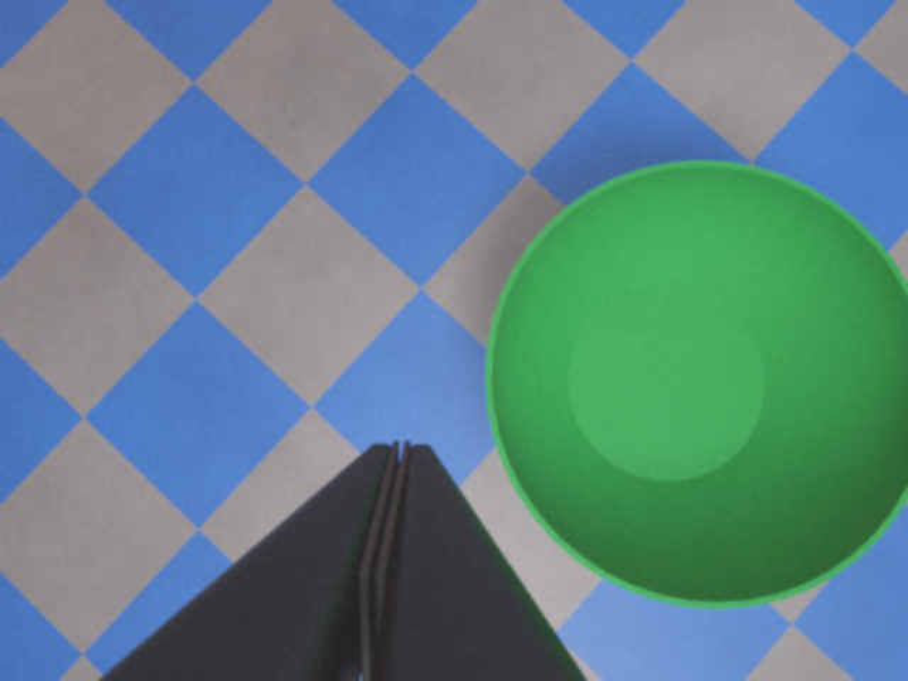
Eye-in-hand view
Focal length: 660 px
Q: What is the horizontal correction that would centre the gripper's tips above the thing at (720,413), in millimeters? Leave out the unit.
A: 85
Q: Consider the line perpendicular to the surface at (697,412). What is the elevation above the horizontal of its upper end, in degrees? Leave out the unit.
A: 90
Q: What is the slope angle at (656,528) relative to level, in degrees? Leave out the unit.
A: 47
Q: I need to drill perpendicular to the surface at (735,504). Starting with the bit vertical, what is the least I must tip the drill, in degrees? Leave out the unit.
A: 43
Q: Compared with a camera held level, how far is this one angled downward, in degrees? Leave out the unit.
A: 85
